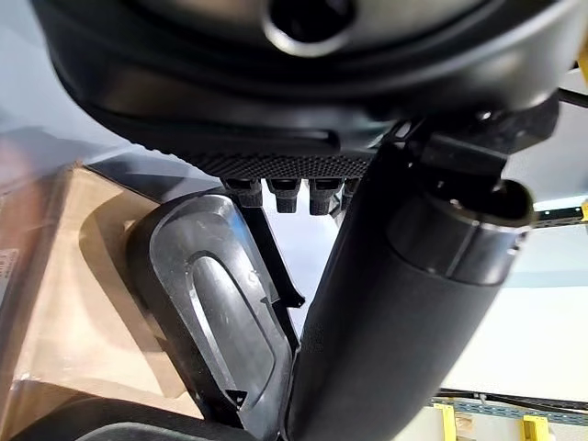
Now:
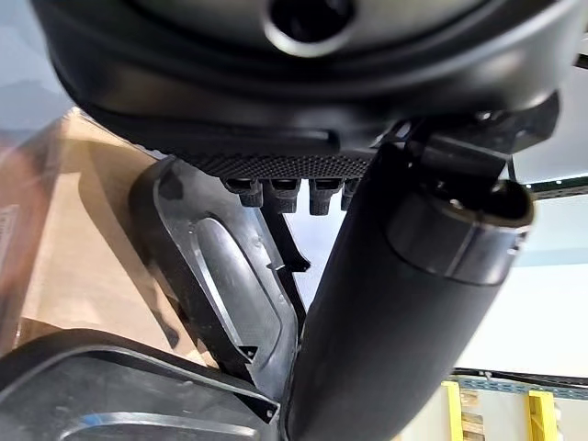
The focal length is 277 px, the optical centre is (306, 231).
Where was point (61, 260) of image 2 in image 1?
[57, 310]
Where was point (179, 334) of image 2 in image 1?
[173, 378]
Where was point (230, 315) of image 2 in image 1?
[224, 355]
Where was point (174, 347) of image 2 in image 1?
[167, 392]
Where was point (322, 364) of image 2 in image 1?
on the gripper
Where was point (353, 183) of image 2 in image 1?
on the gripper
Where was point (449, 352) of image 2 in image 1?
on the gripper
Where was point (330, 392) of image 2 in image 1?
on the gripper
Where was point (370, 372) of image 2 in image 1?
on the gripper
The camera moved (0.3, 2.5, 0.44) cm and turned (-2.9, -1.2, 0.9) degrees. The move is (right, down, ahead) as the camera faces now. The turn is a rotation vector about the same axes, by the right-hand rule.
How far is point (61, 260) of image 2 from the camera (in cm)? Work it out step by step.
Same point in image 1: (57, 310)
Lens distortion: small
Without the rotation = (57, 310) rotated by (2.9, 1.2, -0.9) degrees = (72, 297)
Shift in y = 297 - 260 = 37 px
Pixels from centre = 297 - 231 = 66 px
Depth = (focal length × move down - pixels from centre × move ahead) / shift = (277 × 2.5 - 66 × 0.44) / 37 = (692.5 - 29.04) / 37 = 663.46 / 37 = 17.9 cm
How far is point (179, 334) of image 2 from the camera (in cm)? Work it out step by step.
Same point in image 1: (173, 378)
Lens distortion: small
Without the rotation = (173, 378) rotated by (2.9, 1.2, -0.9) degrees = (185, 361)
Shift in y = 361 - 334 = 27 px
Pixels from centre = 361 - 231 = 130 px
Depth = (focal length × move down - pixels from centre × move ahead) / shift = (277 × 2.5 - 130 × 0.44) / 27 = (692.5 - 57.2) / 27 = 635.3 / 27 = 23.5 cm
